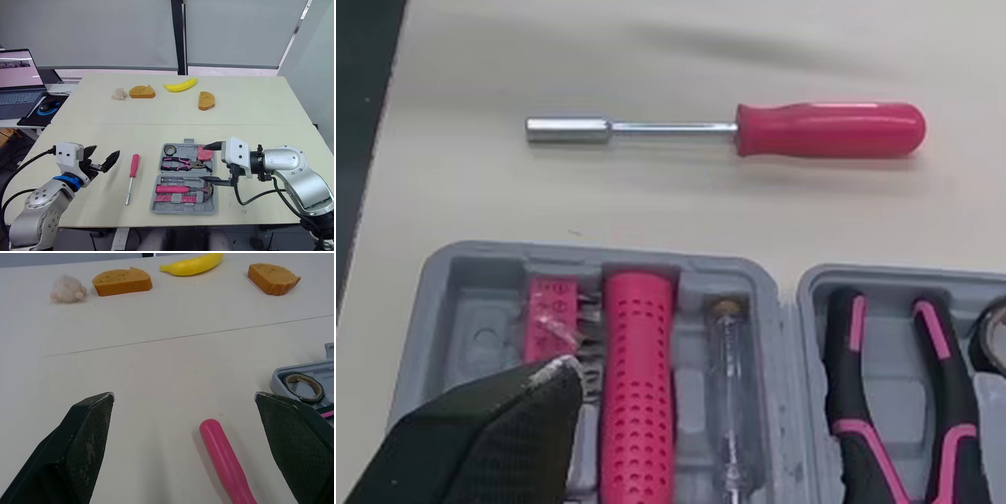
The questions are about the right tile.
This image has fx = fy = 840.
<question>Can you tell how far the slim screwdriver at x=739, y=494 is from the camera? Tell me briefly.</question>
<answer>Approximately 25.1 centimeters.</answer>
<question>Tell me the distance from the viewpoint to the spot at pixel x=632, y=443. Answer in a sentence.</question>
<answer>Its depth is about 25.4 centimeters.</answer>
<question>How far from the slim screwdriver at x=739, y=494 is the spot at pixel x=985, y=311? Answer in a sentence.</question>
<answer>My estimate is 12.2 centimeters.</answer>
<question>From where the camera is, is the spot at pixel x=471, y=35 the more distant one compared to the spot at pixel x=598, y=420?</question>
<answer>Yes.</answer>
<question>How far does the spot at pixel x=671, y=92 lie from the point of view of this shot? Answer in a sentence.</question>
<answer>That's 39.6 centimeters.</answer>
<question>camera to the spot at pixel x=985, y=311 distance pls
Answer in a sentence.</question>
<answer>The spot at pixel x=985, y=311 sits about 30.1 centimeters away.</answer>
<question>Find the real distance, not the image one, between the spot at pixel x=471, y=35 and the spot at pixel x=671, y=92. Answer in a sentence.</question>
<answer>It's about 9.5 centimeters.</answer>
